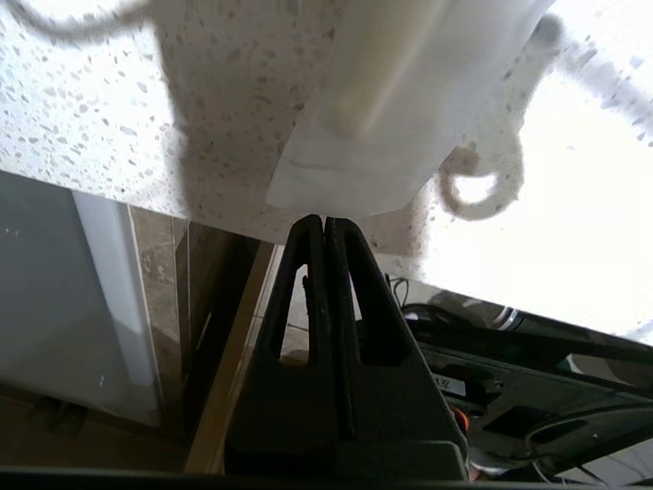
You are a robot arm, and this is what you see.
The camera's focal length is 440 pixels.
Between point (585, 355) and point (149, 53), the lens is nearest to point (149, 53).
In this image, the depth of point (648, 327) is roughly 0.210 m.
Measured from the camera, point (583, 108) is 0.140 m away.
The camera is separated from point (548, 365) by 0.301 m.
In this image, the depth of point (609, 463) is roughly 0.354 m.
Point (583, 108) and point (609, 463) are 0.329 m apart.
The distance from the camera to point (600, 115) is 0.141 m.
